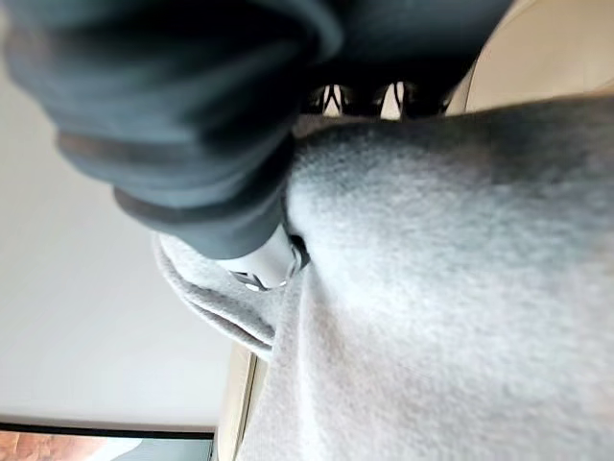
the spot at (44, 428) or the spot at (197, 296) nearer camera:
spot at (197, 296)
the spot at (321, 330) vs the spot at (594, 215) depth delta (millimeters):
44
camera range to the spot at (171, 78) (millimeters):
48
straight-line distance the spot at (594, 215) to the spot at (561, 194) (millimeters):
7
closer to viewer the spot at (561, 194) vs the spot at (226, 317):
spot at (561, 194)
the spot at (44, 428) to the spot at (226, 317) dist (millimeters):
1094
the spot at (321, 330) distance from the spot at (197, 296) (millimeters):
47
